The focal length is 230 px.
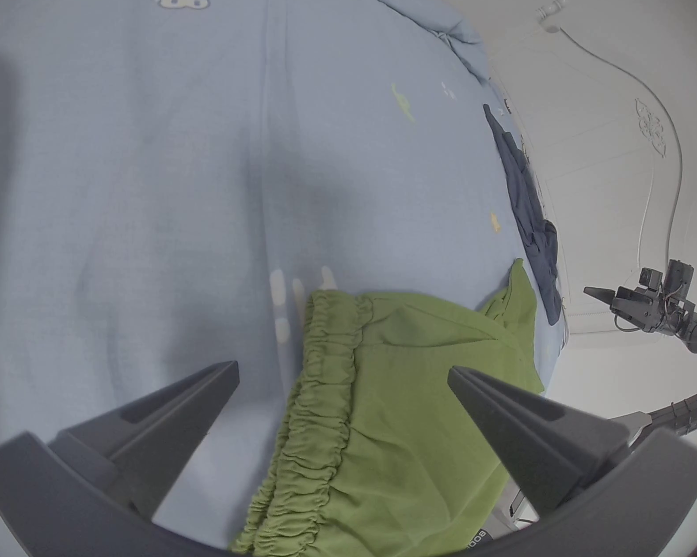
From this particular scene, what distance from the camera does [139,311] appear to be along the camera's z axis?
71mm

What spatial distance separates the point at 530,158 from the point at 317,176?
40.87 inches

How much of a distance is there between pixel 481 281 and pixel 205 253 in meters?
0.268

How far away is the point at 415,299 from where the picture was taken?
0.492 ft

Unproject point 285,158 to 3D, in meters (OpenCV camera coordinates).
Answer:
(-0.036, -0.068, 0.117)

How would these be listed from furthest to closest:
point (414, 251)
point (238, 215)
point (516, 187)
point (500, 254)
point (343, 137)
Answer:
point (516, 187), point (500, 254), point (414, 251), point (343, 137), point (238, 215)

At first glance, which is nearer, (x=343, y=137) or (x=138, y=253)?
(x=138, y=253)

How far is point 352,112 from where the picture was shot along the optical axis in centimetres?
15.3

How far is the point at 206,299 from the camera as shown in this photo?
0.291ft

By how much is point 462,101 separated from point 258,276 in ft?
1.597

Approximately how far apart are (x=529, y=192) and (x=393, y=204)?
0.590 meters

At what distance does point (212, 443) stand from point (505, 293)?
1.029ft

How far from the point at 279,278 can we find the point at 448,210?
18.6 centimetres

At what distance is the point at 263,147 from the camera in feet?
0.357

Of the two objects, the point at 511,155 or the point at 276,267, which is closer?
the point at 276,267

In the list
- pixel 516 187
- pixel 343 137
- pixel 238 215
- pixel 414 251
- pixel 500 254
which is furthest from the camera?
pixel 516 187

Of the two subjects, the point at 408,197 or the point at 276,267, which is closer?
the point at 276,267

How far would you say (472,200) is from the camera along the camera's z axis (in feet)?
0.852

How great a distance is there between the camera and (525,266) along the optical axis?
0.391 meters

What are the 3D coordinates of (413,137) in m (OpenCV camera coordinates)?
(0.066, -0.140, 0.199)

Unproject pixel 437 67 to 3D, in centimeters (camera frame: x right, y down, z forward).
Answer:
(17.2, -39.1, 30.6)

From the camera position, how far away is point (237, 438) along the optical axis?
0.289 feet

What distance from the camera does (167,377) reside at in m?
0.075
